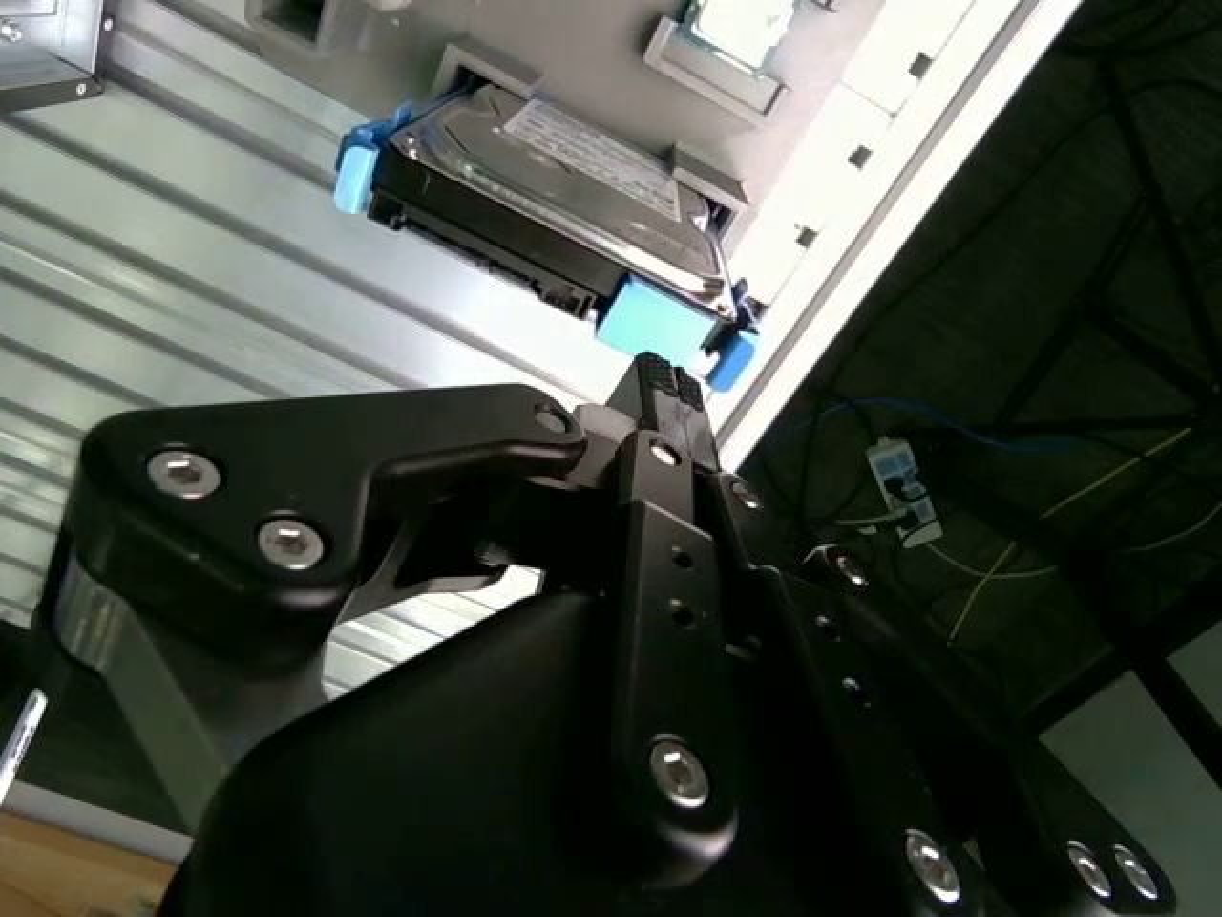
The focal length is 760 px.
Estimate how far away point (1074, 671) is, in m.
1.604
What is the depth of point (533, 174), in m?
0.207
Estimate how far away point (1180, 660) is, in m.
1.415
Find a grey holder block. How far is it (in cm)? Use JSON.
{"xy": [745, 94], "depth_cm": 30.0}
